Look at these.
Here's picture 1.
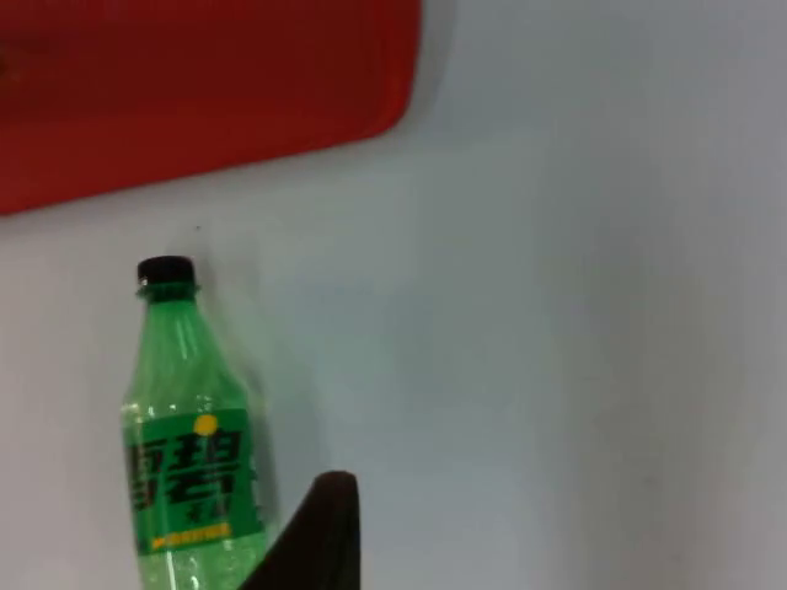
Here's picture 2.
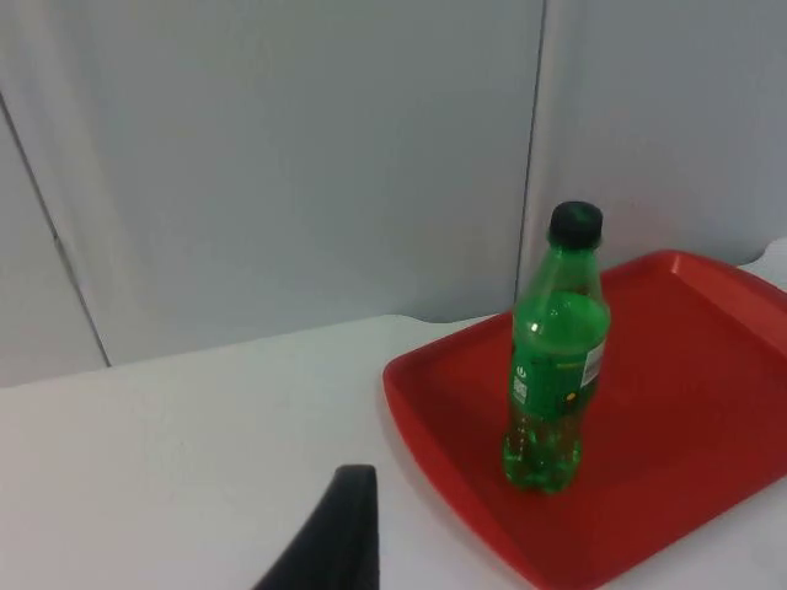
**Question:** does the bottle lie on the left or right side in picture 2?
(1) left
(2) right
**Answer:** 2

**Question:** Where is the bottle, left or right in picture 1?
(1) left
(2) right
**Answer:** 1

